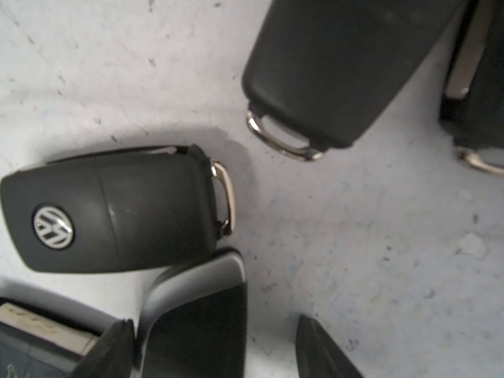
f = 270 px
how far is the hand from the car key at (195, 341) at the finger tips Roughly 15 millimeters.
